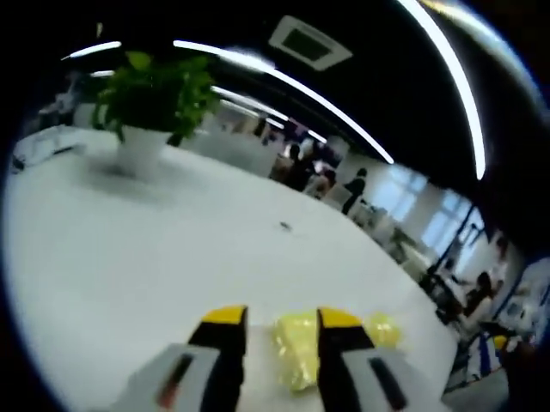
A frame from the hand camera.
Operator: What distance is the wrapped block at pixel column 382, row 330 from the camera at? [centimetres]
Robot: 21.7
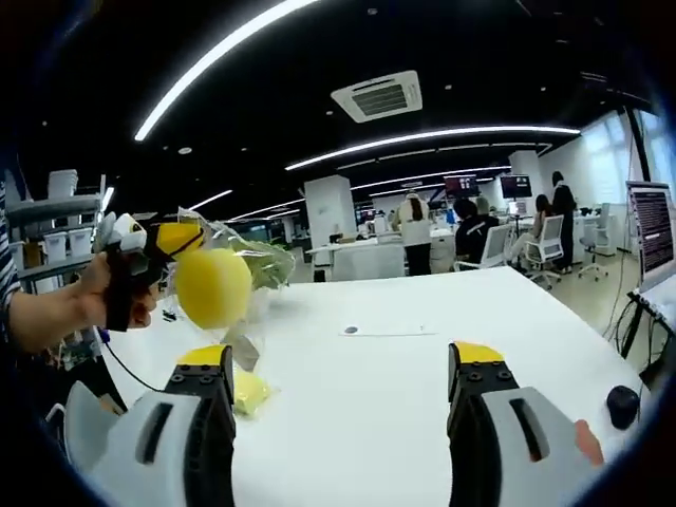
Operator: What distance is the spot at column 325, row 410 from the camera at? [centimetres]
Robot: 31.9
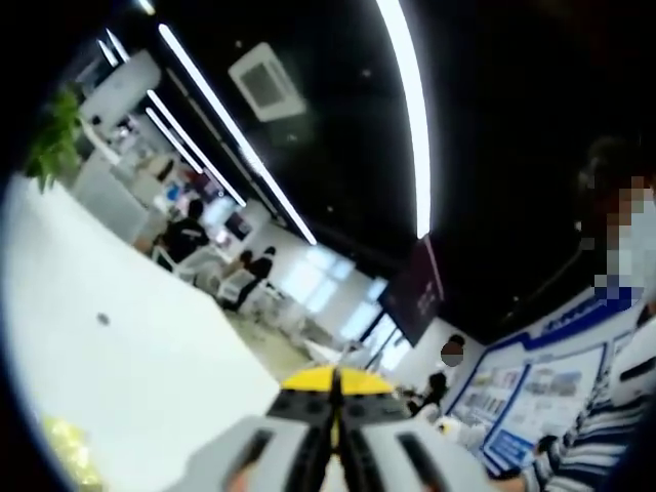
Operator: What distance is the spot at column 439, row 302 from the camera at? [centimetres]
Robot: 110.1
